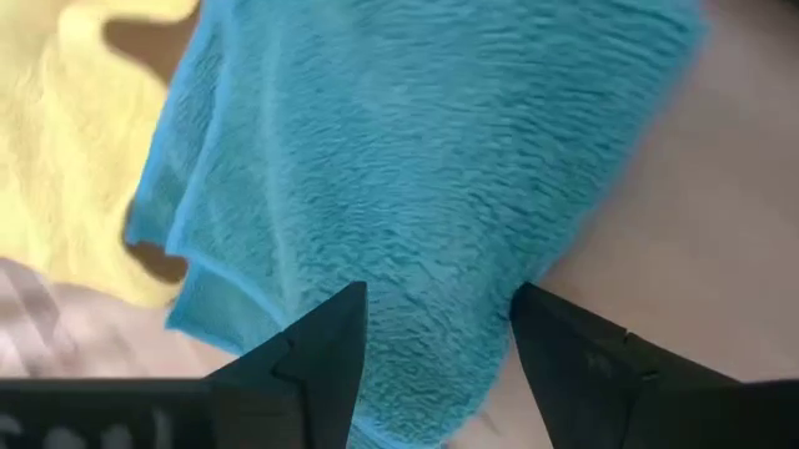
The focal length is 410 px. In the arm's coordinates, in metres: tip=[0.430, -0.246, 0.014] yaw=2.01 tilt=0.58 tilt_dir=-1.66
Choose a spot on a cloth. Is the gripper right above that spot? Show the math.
Cloth: at (417, 126)
Spot straight below the gripper: (440, 294)
Offset right in the image ≈ -0.006 m
Offset up in the image ≈ 0.045 m
Image right, in the arm's axes = (cos(yaw), sin(yaw)) = (cos(2.01), sin(2.01)) = (-0.425, 0.905)
Image up, in the arm's axes = (-sin(yaw), cos(yaw)) = (-0.905, -0.425)
Move = offset right * image right + offset up * image up = -0.006 * (-0.425, 0.905) + 0.045 * (-0.905, -0.425) = (-0.038, -0.025) m
Goal = tip + move = (0.430, -0.246) + (-0.038, -0.025) = (0.392, -0.271) m
Distance to move = sqrt((-0.038)^2 + (-0.025)^2) = 0.045 m
Lined up (within 0.02 m)? 0.045 >= 0.02, so no
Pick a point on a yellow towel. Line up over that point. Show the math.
Yellow towel: at (81, 97)
Spot straight below the gripper: (440, 294)
Offset right in the image ≈ -0.200 m
Offset up in the image ≈ 0.075 m
Image right, in the arm's axes = (cos(yaw), sin(yaw)) = (cos(2.01), sin(2.01)) = (-0.425, 0.905)
Image up, in the arm's axes = (-sin(yaw), cos(yaw)) = (-0.905, -0.425)
Move = offset right * image right + offset up * image up = -0.200 * (-0.425, 0.905) + 0.075 * (-0.905, -0.425) = (0.017, -0.213) m
Goal = tip + move = (0.430, -0.246) + (0.017, -0.213) = (0.447, -0.459) m
Distance to move = sqrt(0.017^2 + (-0.213)^2) = 0.214 m
Lined up to begin with (within 0.02 m)? 0.214 >= 0.02, so no
